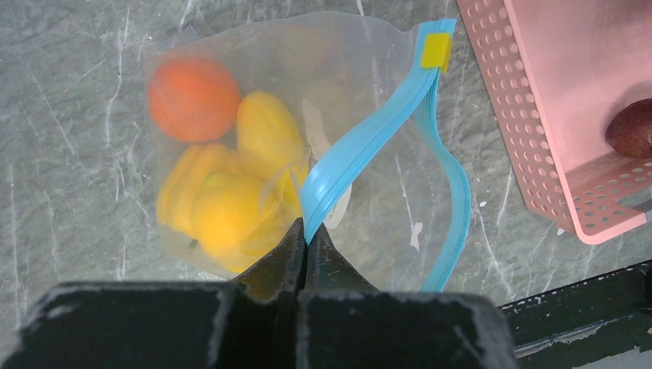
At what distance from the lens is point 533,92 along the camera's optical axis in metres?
0.268

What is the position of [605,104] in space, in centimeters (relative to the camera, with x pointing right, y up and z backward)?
(30.8, 9.1, -36.0)

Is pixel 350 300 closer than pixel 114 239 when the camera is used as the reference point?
Yes

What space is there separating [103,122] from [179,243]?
14.0cm

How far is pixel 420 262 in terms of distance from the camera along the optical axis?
0.380m

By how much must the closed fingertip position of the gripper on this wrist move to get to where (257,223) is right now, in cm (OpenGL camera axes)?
(-4.1, -0.8, -8.4)

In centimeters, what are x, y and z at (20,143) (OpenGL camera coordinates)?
(-29.6, 4.2, -31.9)

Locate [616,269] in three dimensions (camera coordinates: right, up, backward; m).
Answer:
(0.361, -0.103, -0.406)

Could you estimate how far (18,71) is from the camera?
30.7 cm

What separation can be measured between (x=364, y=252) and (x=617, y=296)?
1.080ft

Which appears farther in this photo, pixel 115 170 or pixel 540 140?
pixel 115 170

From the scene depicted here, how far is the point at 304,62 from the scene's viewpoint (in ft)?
1.068

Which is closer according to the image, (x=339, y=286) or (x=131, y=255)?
(x=339, y=286)

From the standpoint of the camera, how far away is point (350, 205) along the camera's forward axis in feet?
1.178

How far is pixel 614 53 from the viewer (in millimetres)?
351

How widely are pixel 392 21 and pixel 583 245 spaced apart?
34.6 centimetres

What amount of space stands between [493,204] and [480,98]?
11.9 cm

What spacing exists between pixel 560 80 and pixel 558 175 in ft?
0.424

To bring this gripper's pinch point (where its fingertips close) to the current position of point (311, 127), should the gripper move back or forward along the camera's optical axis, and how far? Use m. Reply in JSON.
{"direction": "forward", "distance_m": 0.176}

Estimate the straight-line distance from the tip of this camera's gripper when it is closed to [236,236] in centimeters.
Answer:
10.0

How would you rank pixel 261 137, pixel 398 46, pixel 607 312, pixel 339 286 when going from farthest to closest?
1. pixel 607 312
2. pixel 398 46
3. pixel 261 137
4. pixel 339 286

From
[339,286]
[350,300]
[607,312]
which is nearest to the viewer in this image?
[350,300]

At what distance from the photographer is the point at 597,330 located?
1.364 feet

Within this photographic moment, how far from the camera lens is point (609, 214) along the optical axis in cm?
31.4

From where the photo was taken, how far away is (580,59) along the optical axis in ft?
1.143

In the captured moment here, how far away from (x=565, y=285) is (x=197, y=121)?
1.500ft

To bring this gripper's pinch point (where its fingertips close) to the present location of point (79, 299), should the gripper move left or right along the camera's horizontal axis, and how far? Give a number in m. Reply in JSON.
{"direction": "left", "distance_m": 0.019}
